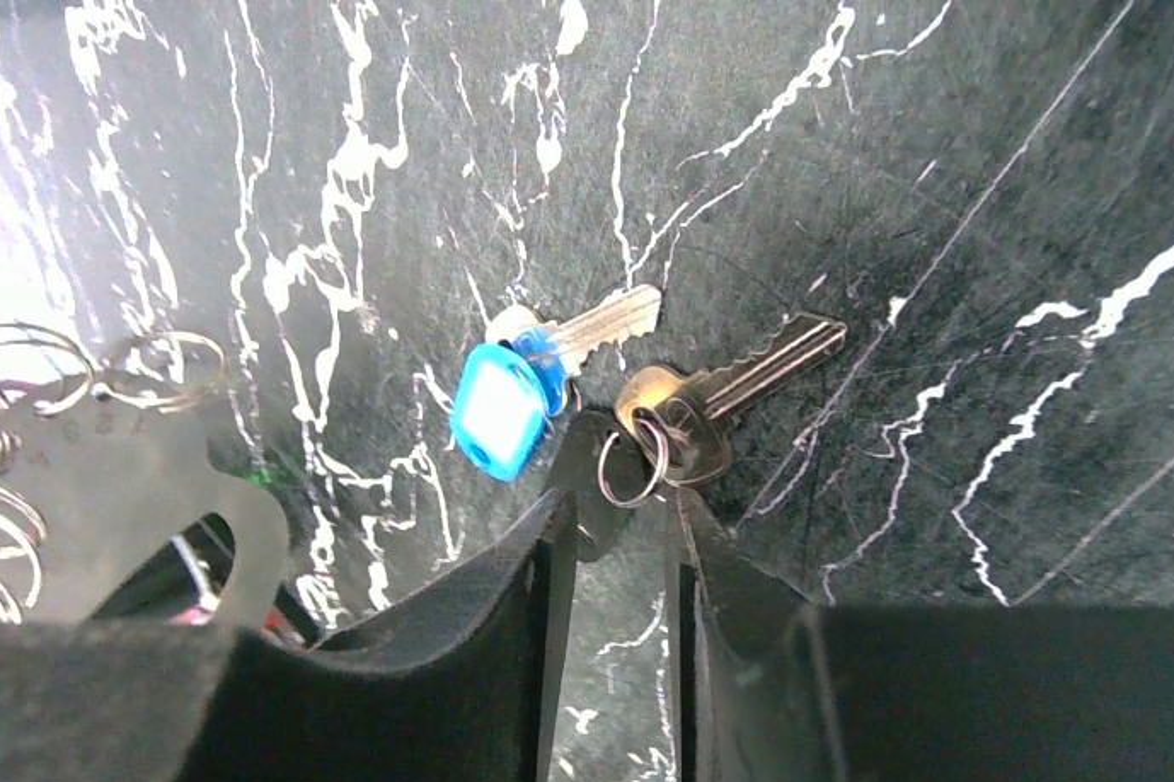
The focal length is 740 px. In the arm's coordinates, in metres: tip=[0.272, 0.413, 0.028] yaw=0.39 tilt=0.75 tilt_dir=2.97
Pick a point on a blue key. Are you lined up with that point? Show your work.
Blue key: pixel (501, 401)
Going straight down, the gripper lands at: (641, 486)
Offset right in the image ~ -0.034 m
Offset up in the image ~ 0.013 m
Image right, in the arm's axes = (cos(yaw), sin(yaw)) = (cos(0.39), sin(0.39)) = (0.925, 0.380)
Image up, in the arm's axes = (-sin(yaw), cos(yaw)) = (-0.380, 0.925)
Move = offset right * image right + offset up * image up = -0.034 * (0.925, 0.380) + 0.013 * (-0.380, 0.925) = (-0.036, -0.001) m
New position = tip + move = (0.272, 0.413) + (-0.036, -0.001) = (0.236, 0.412) m
Distance to move = sqrt((-0.036)**2 + (-0.001)**2) = 0.036 m
Lined up (within 0.02 m)? 0.036 >= 0.02, so no
